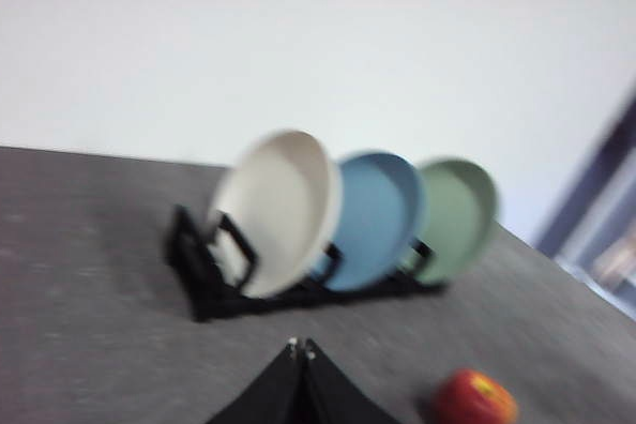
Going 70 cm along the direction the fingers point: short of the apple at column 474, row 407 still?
No.

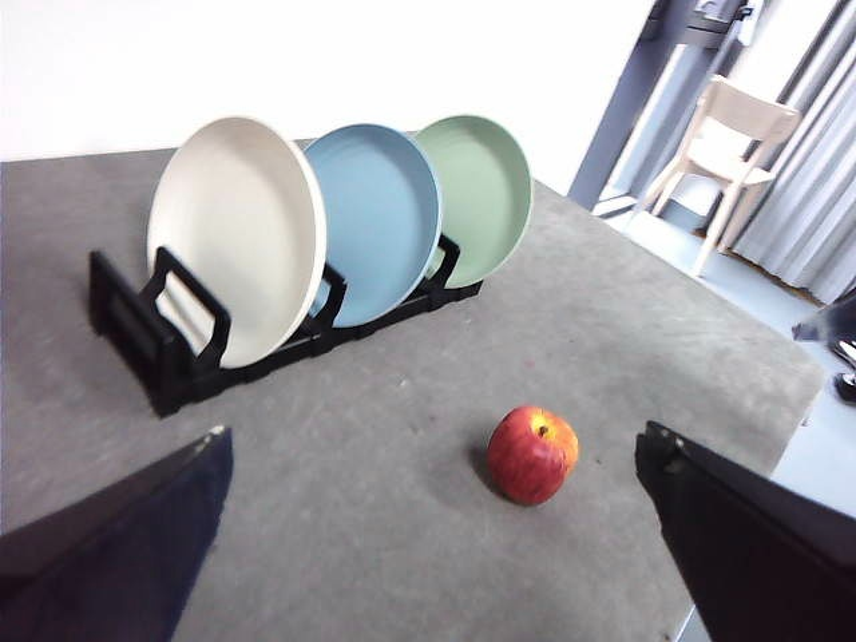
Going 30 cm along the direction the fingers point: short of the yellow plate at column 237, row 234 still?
Yes.

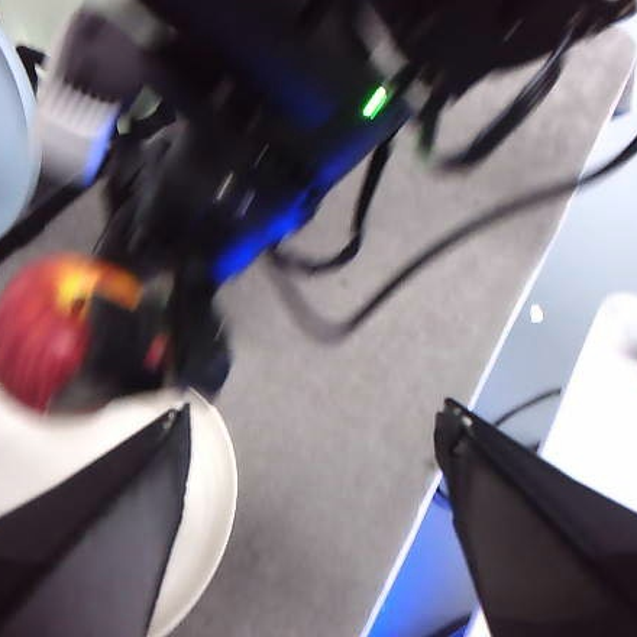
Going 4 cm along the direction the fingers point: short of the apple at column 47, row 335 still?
Yes.

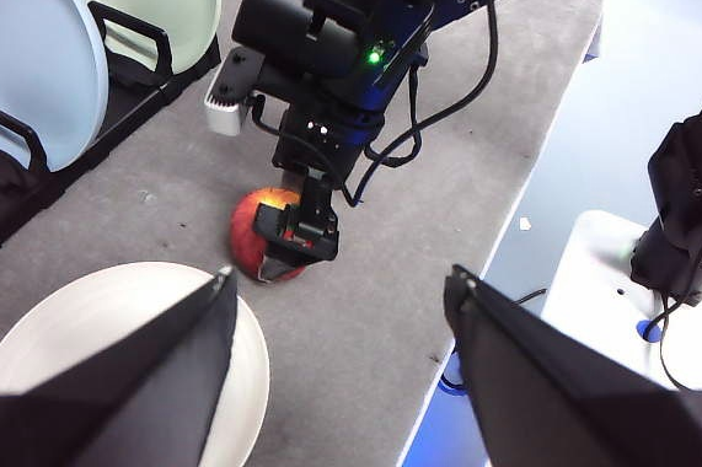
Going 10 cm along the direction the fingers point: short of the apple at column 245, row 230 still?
Yes.

